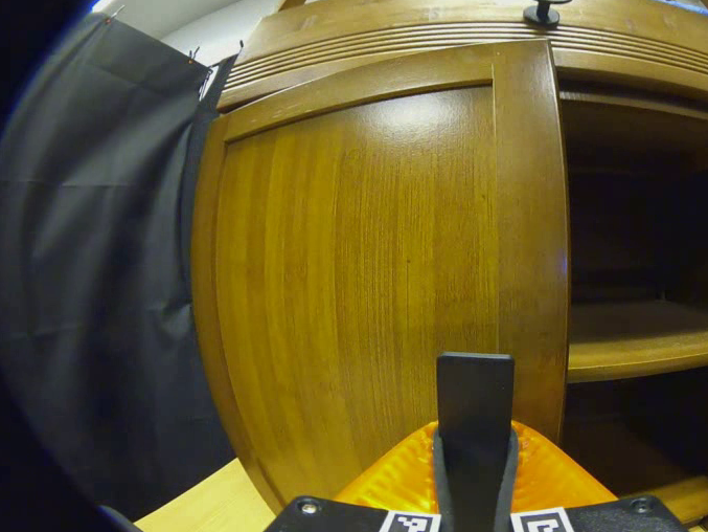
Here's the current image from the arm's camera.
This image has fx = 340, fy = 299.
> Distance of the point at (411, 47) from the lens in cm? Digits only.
19.3
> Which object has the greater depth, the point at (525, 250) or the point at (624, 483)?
point at (624, 483)
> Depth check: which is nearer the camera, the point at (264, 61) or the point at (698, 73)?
point at (698, 73)
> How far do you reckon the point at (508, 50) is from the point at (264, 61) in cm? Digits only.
21.9
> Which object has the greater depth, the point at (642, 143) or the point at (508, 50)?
point at (642, 143)
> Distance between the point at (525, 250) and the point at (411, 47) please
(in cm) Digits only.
18.8
